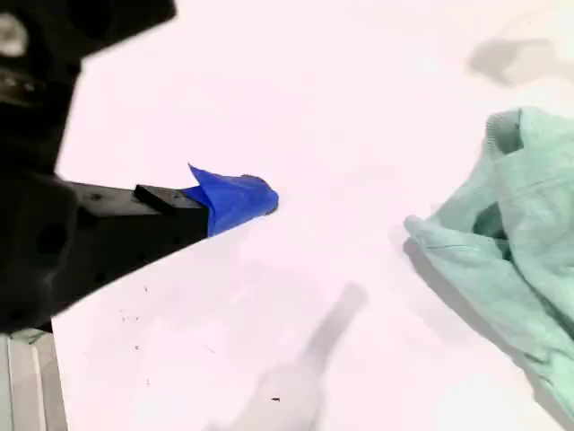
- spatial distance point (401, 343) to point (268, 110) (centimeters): 19.3
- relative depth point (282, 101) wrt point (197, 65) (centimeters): -8.1
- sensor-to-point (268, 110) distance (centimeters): 28.0
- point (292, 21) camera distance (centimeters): 30.5
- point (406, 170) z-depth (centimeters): 20.5
